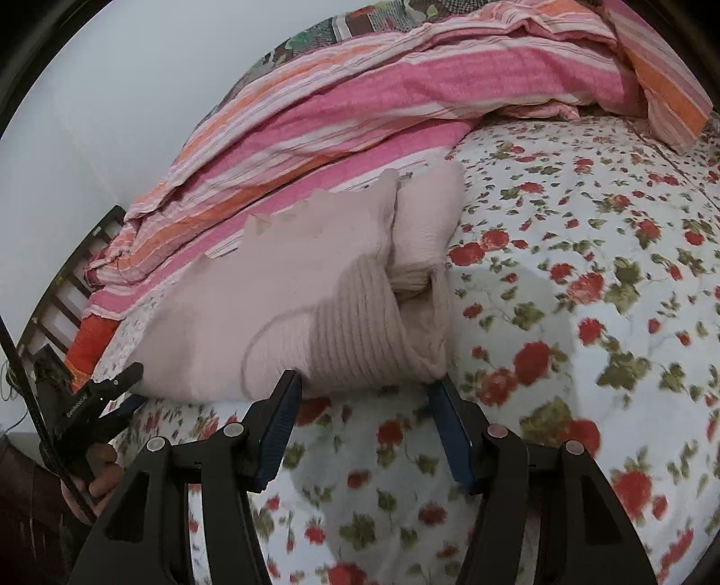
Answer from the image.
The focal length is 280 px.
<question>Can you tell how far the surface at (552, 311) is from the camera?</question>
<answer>Somewhere near 10.6 centimetres.</answer>
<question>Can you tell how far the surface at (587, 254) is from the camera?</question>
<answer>Somewhere near 11.5 centimetres.</answer>
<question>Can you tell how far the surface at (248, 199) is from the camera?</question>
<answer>Somewhere near 43.4 centimetres.</answer>
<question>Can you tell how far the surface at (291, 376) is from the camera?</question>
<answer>Somewhere near 11.3 centimetres.</answer>
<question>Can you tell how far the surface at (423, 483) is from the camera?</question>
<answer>Somewhere near 8.7 centimetres.</answer>
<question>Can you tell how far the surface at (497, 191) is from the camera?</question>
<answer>Somewhere near 19.6 centimetres.</answer>
